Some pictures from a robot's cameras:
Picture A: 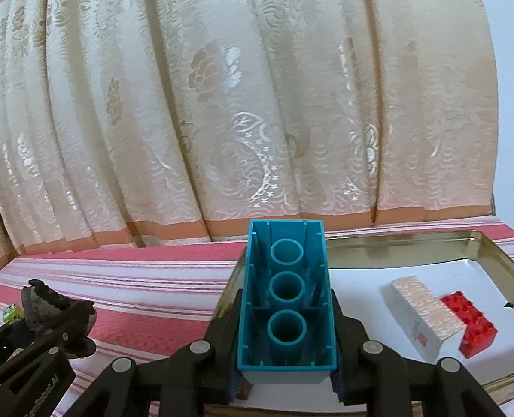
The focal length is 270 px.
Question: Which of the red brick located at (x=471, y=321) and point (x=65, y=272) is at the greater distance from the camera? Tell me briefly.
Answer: Point (x=65, y=272) sits farther back.

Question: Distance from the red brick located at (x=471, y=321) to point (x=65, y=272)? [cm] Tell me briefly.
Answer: Somewhere around 60.8 centimeters.

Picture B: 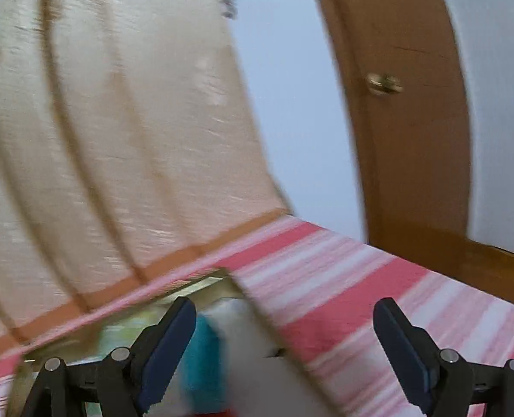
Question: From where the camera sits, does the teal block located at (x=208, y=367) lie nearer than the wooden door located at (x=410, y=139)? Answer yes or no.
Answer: yes

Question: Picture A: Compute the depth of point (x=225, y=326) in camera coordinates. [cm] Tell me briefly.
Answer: I'd say 8.7 centimeters.

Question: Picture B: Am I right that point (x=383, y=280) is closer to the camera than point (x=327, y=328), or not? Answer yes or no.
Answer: no

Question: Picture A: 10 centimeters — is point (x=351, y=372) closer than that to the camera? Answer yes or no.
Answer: yes

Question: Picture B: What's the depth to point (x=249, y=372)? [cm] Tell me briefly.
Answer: Point (x=249, y=372) sits about 18.0 centimeters away.

